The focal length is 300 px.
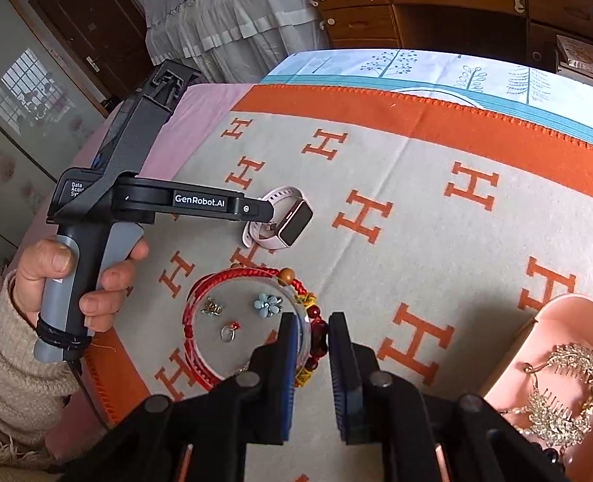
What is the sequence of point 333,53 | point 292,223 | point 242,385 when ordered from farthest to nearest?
point 333,53, point 292,223, point 242,385

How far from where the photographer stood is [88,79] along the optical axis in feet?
7.08

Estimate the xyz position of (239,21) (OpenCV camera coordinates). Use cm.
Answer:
(-28.6, -104.7, 112.7)

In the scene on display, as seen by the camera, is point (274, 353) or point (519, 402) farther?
point (519, 402)

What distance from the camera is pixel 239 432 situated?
0.06m

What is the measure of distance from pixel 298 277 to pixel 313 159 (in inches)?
5.60

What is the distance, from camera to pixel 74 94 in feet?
5.79

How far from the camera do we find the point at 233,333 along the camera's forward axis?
0.25 meters

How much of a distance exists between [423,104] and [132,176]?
0.32 meters

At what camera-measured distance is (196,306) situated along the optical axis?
0.13 meters

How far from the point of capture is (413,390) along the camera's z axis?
0.07 m

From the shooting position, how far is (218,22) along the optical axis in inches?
47.82

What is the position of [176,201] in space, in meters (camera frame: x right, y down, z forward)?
(-0.073, -0.023, 0.169)

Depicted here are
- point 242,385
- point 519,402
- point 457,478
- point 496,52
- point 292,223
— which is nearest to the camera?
point 457,478

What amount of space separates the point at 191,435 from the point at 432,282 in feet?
0.64

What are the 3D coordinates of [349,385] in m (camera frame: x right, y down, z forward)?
(0.015, 0.041, 0.076)

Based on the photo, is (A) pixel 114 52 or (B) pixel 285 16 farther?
(A) pixel 114 52

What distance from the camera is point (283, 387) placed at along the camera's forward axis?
0.08 metres

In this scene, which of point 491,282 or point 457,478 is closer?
point 457,478

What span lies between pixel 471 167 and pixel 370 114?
0.475ft

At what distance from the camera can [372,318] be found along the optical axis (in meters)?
0.21

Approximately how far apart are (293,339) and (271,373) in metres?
0.02

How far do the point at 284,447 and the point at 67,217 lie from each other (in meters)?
0.21
